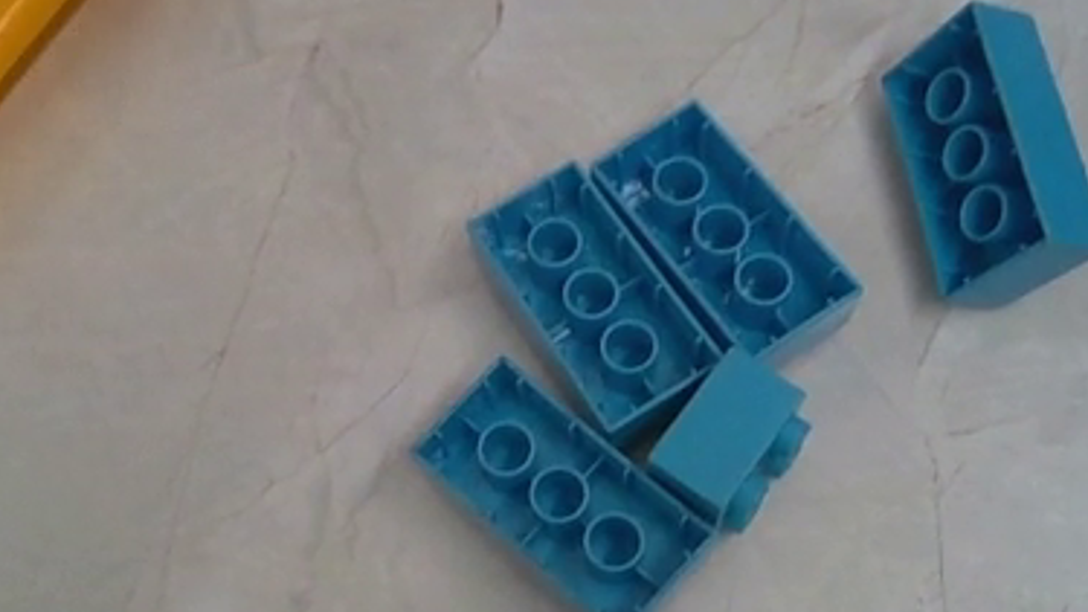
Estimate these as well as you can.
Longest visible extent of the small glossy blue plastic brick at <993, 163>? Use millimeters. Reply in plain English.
It measures roughly 66 millimeters.
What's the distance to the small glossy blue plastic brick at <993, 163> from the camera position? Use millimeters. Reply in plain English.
Close to 258 millimeters.
